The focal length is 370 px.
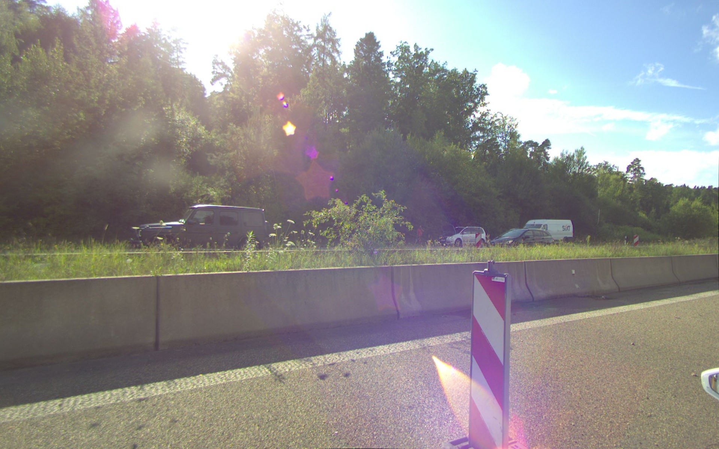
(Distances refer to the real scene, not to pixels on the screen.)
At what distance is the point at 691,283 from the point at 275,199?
24.4 m

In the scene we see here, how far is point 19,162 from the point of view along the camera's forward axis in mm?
21017

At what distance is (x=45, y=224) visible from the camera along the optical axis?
20899mm

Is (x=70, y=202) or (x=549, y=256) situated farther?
(x=70, y=202)

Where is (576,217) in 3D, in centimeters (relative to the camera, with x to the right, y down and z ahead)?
(2812, -127, 4850)

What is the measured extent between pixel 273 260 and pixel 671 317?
6987mm

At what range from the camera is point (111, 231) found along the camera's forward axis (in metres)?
22.0

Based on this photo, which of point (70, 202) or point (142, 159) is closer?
point (70, 202)

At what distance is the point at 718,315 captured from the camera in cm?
669

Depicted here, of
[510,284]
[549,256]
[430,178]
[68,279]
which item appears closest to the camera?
[68,279]

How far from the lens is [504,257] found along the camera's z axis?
27.6 feet

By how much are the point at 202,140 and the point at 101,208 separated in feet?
57.6

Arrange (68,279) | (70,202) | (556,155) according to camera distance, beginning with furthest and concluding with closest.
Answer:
(556,155)
(70,202)
(68,279)

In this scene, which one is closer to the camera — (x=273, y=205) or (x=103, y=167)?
(x=103, y=167)

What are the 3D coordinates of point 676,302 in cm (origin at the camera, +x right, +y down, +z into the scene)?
(667, 154, 783)

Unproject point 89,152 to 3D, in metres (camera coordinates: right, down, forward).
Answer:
(-17.42, -4.58, 23.56)

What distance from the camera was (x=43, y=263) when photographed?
4.55 metres

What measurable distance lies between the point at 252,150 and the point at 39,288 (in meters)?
24.8

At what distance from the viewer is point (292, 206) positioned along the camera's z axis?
28.5 m

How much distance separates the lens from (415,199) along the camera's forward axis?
3623cm

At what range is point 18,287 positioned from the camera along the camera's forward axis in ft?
12.8

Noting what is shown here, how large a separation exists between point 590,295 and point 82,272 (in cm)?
957

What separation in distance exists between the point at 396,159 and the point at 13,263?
105ft
